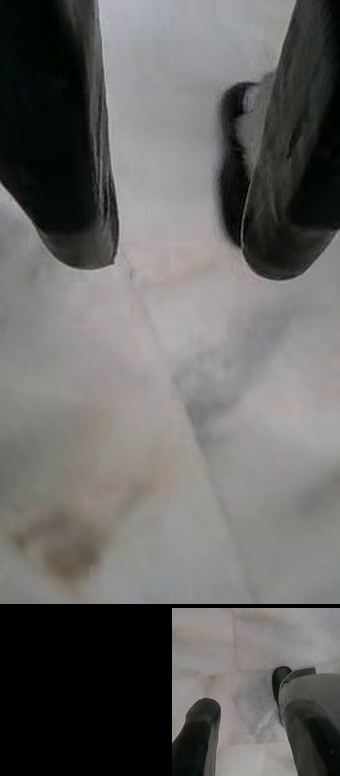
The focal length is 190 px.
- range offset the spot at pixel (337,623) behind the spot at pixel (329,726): 484 mm
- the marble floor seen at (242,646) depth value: 570 mm
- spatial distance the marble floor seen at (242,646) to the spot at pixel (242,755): 358 mm
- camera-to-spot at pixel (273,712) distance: 612 mm
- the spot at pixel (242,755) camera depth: 651 mm
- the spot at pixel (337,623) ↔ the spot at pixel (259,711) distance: 332 mm
